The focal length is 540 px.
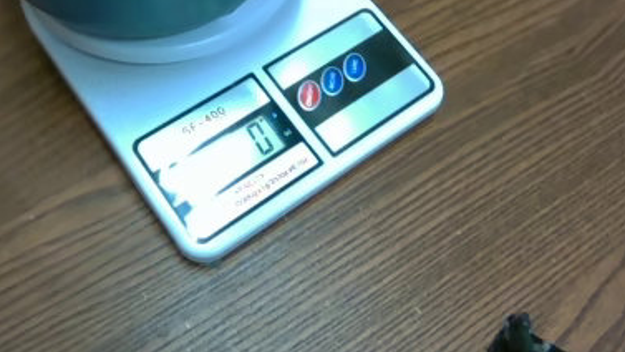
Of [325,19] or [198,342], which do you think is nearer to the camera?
[198,342]

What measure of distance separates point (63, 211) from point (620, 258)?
0.254 meters

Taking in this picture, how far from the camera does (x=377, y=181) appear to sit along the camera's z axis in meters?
0.263

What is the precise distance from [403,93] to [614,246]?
11.8cm

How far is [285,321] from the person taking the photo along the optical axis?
229 mm

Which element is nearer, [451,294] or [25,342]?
[25,342]

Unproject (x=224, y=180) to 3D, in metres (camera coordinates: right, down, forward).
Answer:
(-0.039, 0.002, 0.233)

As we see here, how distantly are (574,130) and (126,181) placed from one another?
225 millimetres

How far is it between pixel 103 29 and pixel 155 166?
2.43 inches

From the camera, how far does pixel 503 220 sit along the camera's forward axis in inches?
10.37

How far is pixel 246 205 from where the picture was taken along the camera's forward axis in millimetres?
232

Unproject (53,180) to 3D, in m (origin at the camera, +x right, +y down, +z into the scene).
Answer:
(-0.122, 0.002, 0.240)

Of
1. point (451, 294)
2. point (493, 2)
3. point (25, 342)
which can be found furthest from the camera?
point (493, 2)

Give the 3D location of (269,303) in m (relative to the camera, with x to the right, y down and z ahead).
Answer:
(-0.019, 0.054, 0.231)

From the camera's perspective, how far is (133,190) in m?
0.244

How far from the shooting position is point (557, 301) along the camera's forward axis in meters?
0.250

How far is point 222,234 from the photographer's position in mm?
225

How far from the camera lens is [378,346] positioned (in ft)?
0.755

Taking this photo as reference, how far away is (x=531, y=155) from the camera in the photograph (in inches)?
11.07

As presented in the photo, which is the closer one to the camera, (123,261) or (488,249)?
(123,261)

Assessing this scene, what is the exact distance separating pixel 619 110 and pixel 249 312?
21.9 centimetres

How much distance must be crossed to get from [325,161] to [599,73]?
168 mm

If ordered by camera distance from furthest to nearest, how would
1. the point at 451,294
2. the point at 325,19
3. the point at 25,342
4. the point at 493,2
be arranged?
1. the point at 493,2
2. the point at 325,19
3. the point at 451,294
4. the point at 25,342
